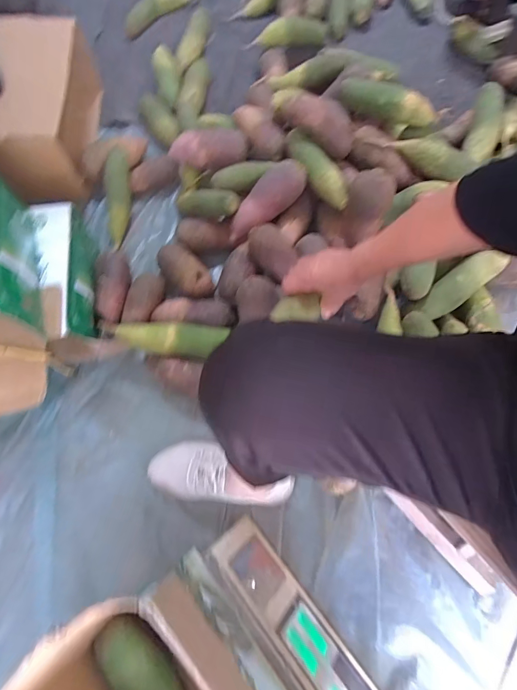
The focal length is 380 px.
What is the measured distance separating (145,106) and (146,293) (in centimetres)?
51.4

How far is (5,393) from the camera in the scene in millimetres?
593

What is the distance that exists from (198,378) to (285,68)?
933 millimetres

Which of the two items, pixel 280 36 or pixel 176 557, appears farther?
pixel 280 36

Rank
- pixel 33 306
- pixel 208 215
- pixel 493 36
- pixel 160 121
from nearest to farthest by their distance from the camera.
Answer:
pixel 33 306, pixel 208 215, pixel 160 121, pixel 493 36

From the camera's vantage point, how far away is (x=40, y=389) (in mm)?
596

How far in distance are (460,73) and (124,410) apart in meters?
1.210

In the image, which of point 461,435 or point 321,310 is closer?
point 461,435

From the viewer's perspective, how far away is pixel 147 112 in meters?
0.919

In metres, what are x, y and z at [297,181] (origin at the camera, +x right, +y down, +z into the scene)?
(0.079, -0.331, 0.773)

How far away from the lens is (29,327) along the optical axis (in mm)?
549

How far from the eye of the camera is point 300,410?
0.923ft

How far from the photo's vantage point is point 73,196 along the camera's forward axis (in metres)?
0.850

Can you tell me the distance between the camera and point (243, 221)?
2.484ft

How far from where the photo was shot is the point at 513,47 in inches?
41.05

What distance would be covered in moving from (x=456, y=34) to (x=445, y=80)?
151mm

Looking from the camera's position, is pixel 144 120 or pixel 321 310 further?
pixel 144 120

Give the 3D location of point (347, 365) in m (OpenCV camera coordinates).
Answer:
(0.067, 0.015, 0.296)

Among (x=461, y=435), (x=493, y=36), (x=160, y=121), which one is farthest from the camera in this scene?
(x=493, y=36)

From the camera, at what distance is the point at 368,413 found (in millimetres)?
284

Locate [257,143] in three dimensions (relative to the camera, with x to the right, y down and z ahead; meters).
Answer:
(-0.003, -0.442, 0.834)

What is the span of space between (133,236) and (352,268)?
1.735 ft

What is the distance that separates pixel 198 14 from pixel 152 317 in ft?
2.942
